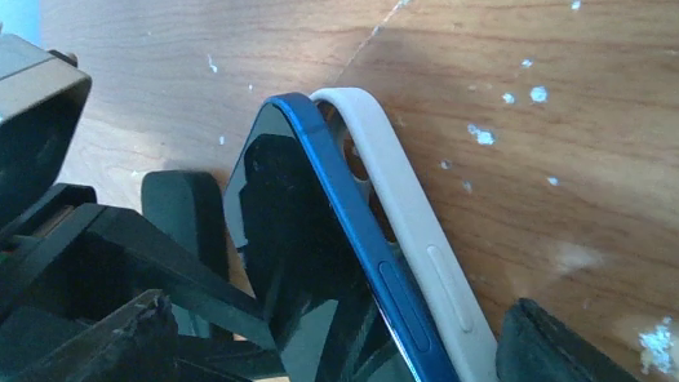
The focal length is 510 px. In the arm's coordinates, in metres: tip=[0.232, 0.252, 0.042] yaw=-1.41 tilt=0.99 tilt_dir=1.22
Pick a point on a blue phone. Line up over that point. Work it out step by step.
Blue phone: at (374, 380)
Where the gripper would land: (385, 300)
Offset right in the picture ≈ -0.006 m
Offset up in the picture ≈ -0.020 m
Picture right, in the arm's axes = (cos(yaw), sin(yaw)) = (cos(-1.41), sin(-1.41)) = (0.160, -0.987)
Picture up, in the arm's axes = (-sin(yaw), cos(yaw)) = (0.987, 0.160)
Move = offset right × picture right + offset up × picture up = -0.006 × (0.160, -0.987) + (-0.020) × (0.987, 0.160) = (-0.021, 0.003) m
Target = tip + move = (0.232, 0.252) + (-0.021, 0.003) = (0.211, 0.255) m
Length of the move = √((-0.021)² + 0.003²) = 0.021 m
Already lined up (within 0.02 m)? 0.021 ≥ 0.02, so no
